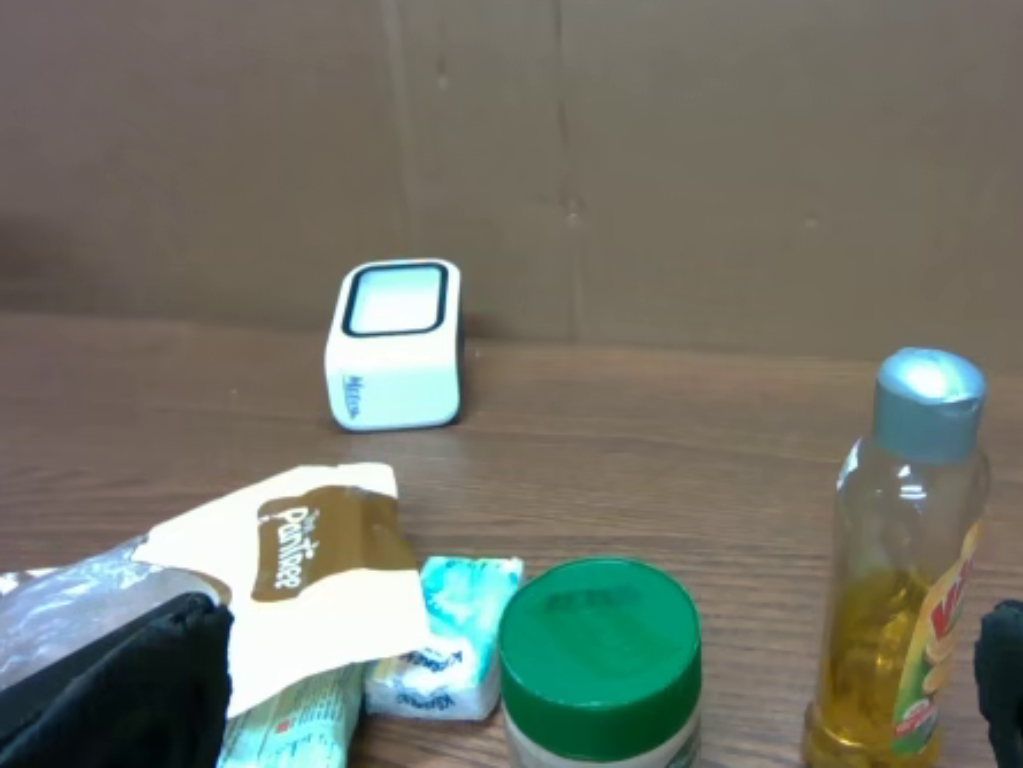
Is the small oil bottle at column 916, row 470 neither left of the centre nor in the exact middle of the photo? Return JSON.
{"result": "yes"}
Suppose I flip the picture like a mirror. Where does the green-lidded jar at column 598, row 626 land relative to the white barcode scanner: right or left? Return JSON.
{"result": "left"}
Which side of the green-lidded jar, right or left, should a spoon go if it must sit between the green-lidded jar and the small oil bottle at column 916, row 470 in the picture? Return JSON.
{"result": "right"}
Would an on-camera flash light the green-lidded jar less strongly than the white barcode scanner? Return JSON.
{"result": "no"}
